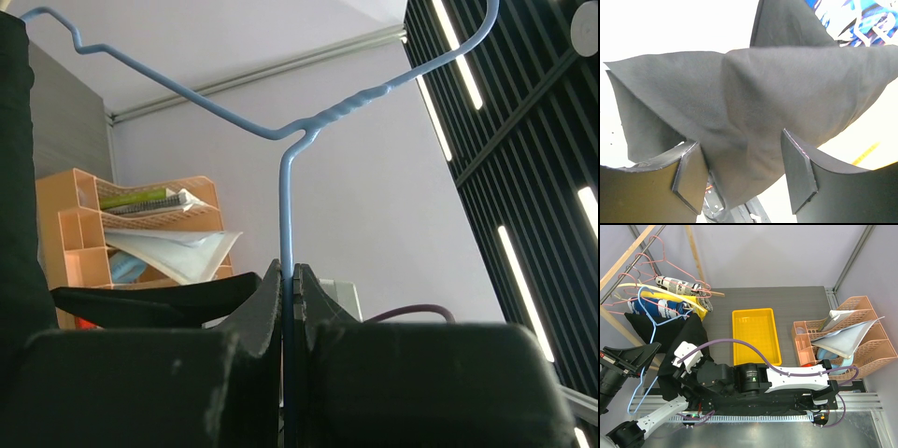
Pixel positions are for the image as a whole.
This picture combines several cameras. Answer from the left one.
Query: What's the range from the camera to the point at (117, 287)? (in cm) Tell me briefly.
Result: Estimated at 78.5 centimeters.
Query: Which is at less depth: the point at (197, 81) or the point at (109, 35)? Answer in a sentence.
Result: The point at (109, 35) is closest.
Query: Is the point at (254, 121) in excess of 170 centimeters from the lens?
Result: no
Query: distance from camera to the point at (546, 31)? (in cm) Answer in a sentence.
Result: It's roughly 201.3 centimeters from the lens.
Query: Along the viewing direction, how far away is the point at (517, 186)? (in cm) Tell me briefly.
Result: Estimated at 251.2 centimeters.
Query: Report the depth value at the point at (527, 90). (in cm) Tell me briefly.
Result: Looks like 225.1 centimeters.
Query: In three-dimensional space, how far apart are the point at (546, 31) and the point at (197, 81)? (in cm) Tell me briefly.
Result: Around 201.1 centimeters, point to point.
